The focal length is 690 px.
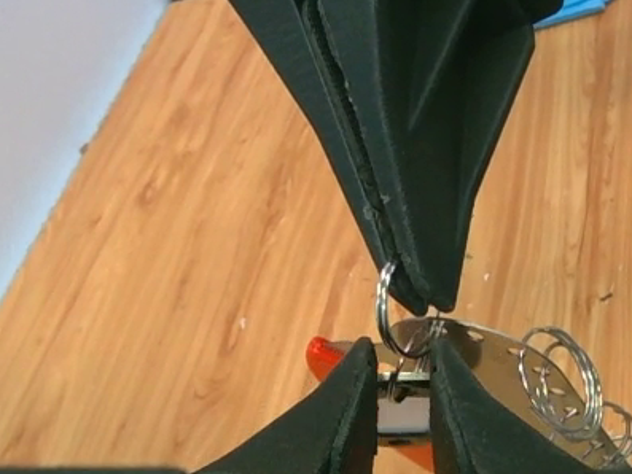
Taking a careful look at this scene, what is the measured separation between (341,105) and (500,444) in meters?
0.077

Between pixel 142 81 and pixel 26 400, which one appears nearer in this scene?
pixel 26 400

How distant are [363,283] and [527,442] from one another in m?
0.477

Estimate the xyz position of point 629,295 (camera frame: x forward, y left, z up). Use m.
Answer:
(0.440, -0.212, -0.039)

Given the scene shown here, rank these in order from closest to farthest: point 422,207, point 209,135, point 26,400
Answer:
point 422,207 < point 26,400 < point 209,135

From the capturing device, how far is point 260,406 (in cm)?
54.4

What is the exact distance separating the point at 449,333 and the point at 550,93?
1.610 ft

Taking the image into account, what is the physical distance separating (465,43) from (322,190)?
0.489 m

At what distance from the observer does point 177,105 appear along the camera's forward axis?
871 millimetres

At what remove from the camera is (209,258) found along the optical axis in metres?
0.678

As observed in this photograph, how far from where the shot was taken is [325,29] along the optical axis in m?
0.139

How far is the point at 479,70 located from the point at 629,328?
326 mm

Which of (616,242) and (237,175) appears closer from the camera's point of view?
(616,242)

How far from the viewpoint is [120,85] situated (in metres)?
1.008

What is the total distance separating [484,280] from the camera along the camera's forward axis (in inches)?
19.93

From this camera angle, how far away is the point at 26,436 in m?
0.660

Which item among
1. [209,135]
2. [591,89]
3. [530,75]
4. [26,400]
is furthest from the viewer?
[209,135]

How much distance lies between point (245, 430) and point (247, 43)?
1.698ft

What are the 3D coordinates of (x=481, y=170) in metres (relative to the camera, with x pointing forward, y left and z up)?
(0.151, -0.037, 0.015)

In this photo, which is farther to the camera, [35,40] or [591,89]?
[35,40]

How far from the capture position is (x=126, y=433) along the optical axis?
59.8 centimetres

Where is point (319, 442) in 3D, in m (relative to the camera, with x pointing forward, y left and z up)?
(0.087, -0.001, -0.026)

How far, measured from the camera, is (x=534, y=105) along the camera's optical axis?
581mm
